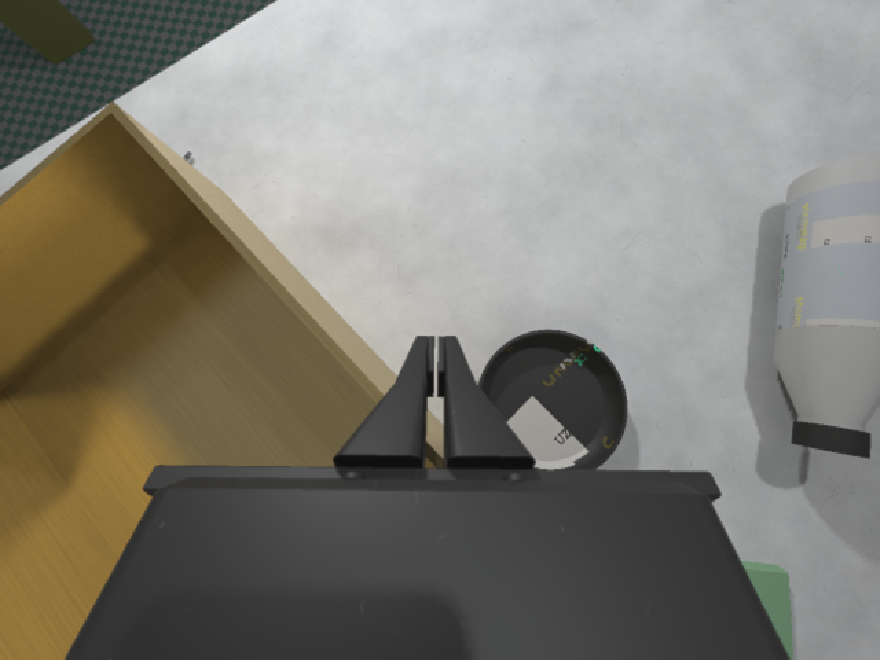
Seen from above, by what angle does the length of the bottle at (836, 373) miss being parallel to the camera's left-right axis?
78 degrees
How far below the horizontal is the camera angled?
81 degrees
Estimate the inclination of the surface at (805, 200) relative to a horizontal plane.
81 degrees
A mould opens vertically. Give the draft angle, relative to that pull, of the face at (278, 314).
90 degrees
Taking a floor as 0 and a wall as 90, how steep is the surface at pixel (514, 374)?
0 degrees
